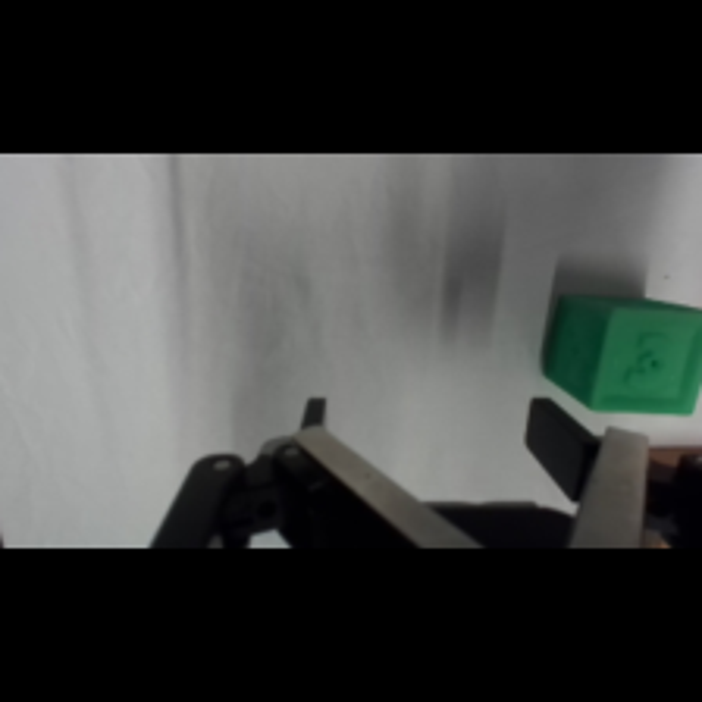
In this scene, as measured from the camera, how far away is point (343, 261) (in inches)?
9.08

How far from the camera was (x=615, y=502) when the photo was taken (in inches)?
3.16

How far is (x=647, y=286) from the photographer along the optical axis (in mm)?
235

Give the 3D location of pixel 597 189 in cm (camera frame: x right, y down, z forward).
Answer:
(14.3, -9.7, 22.1)

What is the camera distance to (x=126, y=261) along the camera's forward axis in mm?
230

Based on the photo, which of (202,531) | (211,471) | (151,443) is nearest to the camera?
(202,531)

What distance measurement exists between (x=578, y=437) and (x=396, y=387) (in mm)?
140

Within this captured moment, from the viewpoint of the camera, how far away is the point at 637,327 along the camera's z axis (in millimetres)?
194

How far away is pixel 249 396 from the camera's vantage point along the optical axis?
252 millimetres

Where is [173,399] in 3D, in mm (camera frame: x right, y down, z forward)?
(-119, 29, 253)

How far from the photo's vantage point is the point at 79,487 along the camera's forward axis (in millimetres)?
269

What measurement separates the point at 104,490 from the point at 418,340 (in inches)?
9.61

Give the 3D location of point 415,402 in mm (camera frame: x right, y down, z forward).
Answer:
(42, 31, 253)

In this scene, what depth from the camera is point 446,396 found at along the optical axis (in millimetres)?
252

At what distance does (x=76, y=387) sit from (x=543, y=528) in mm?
280

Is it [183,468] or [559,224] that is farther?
[183,468]

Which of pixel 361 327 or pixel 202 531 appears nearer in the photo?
pixel 202 531

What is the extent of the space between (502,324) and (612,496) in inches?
6.72

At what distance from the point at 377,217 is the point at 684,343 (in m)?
0.176

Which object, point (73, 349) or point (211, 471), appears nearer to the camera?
point (211, 471)

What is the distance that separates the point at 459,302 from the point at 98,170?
0.740 ft

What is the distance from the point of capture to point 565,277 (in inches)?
9.19

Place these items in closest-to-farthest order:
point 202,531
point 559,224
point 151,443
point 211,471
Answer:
point 202,531, point 211,471, point 559,224, point 151,443
